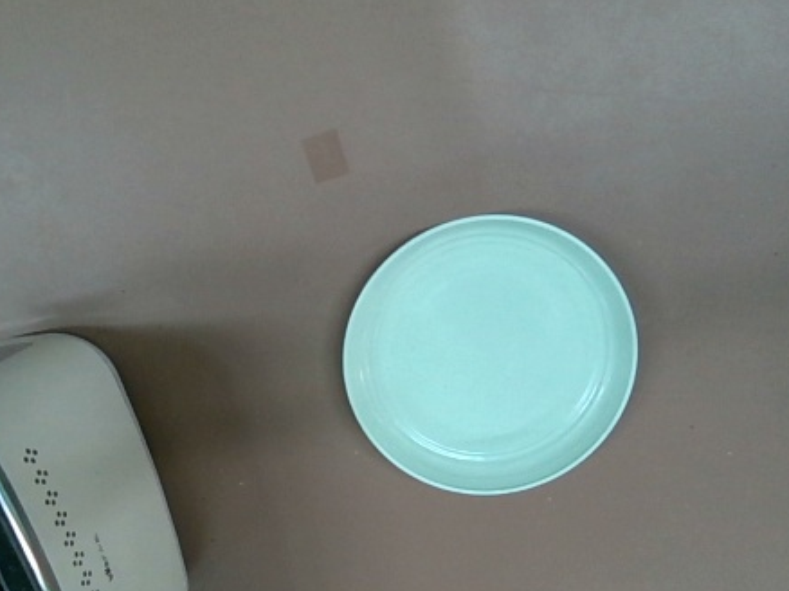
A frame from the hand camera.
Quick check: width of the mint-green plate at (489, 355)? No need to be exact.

~20 cm

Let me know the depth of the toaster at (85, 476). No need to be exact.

~42 cm

